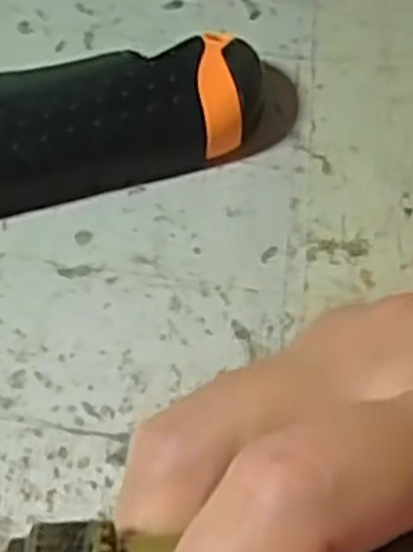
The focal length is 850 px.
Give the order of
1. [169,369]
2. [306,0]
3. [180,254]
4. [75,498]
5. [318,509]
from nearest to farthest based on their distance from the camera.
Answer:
[318,509], [75,498], [169,369], [180,254], [306,0]

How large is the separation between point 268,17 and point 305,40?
17mm

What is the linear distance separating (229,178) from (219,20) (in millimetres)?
71

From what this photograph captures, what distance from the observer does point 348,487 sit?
4.52 inches

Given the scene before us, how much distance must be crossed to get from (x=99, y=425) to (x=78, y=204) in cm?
7.0

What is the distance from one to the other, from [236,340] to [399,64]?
12.1 centimetres

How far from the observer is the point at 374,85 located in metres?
0.28

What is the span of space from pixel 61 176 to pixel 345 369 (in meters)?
0.12

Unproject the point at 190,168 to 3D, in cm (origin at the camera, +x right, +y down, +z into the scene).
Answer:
(-0.5, -3.1, 25.5)

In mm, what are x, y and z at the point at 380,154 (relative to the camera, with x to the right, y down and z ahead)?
(51, -35, 267)

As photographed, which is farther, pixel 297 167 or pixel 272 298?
pixel 297 167

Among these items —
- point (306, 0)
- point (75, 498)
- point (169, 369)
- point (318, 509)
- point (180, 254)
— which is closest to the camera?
point (318, 509)

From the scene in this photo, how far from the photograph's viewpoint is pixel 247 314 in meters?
0.23

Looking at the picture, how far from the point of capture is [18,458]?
0.20 m

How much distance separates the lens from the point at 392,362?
14.3cm

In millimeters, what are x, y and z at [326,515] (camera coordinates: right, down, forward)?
(16, 32, 113)

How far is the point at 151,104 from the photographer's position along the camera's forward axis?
245mm

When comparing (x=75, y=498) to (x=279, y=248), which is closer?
(x=75, y=498)

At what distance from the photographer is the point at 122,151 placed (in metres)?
0.24

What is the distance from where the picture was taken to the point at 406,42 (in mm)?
298

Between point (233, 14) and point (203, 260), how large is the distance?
105 mm

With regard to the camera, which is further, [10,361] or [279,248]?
[279,248]

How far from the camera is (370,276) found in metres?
0.24
